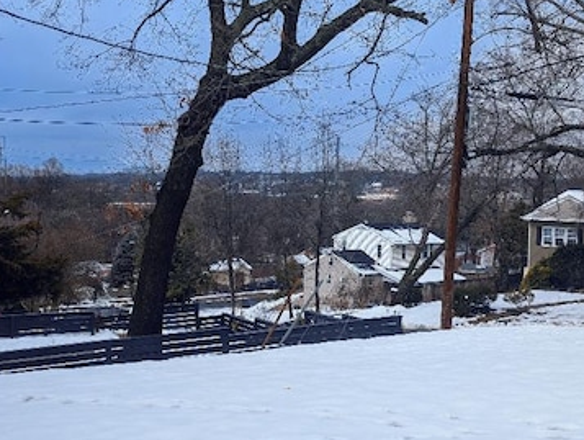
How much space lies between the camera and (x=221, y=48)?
50.1 feet

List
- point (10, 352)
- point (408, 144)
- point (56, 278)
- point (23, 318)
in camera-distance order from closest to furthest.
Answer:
point (10, 352) → point (23, 318) → point (56, 278) → point (408, 144)

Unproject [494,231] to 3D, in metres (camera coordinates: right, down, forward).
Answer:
(12.11, 0.68, 48.65)

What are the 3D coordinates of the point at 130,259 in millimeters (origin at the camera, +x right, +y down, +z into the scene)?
(-8438, 2054, 43316)

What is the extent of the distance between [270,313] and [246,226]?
46.7 ft

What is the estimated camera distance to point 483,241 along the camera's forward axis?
63652 millimetres

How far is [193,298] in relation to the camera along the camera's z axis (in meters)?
42.2

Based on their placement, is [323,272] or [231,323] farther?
[323,272]

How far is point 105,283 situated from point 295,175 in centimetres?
1449

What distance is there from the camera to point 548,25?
22.6 meters

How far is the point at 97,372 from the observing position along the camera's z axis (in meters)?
10.8

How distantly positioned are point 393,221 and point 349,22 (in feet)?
185

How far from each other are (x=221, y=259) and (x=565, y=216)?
19125 mm

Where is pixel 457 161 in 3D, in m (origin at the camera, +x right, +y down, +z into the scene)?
(3.48, -1.24, 17.23)

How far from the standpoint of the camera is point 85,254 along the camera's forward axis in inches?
1767

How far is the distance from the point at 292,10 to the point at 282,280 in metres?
30.5

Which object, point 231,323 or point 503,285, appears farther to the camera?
point 503,285

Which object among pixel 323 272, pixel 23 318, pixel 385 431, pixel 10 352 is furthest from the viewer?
pixel 323 272

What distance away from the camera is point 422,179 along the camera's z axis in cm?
3864

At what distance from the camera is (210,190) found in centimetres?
3932

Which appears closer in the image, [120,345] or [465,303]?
[120,345]

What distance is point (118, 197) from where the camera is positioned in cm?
4774

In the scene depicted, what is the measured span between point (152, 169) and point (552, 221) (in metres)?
21.2
